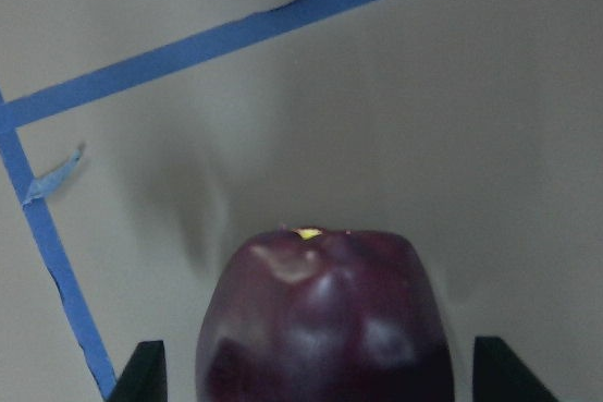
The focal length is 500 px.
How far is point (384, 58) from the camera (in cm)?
17.2
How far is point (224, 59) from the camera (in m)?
0.176
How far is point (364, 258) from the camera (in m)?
0.153
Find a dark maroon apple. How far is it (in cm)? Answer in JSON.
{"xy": [323, 330], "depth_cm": 14.4}
